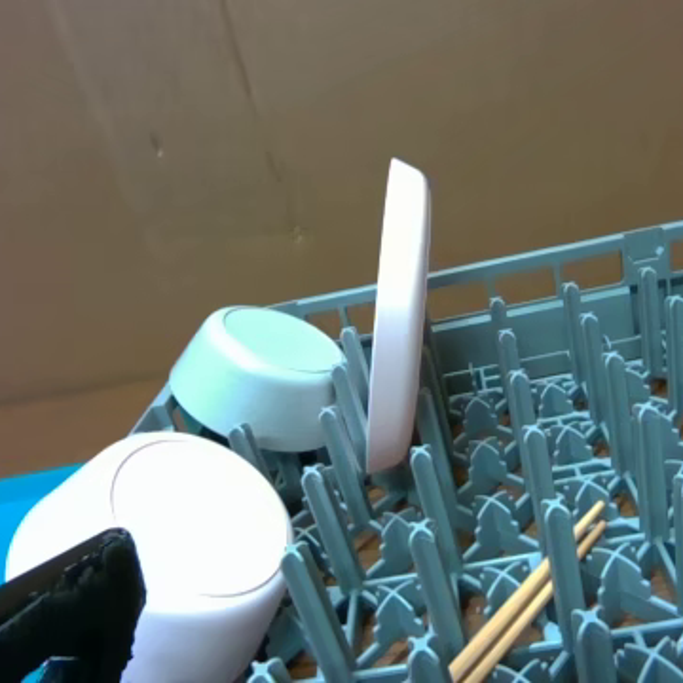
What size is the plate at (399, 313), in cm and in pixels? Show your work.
Real span ≈ 15.9 cm
Edge pixels: (388, 468), (410, 166)
Span in the image = √((410 − 388)² + (468 − 166)²) = 303 px
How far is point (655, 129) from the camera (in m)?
0.55
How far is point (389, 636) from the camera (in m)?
0.29
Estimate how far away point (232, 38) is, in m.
0.52
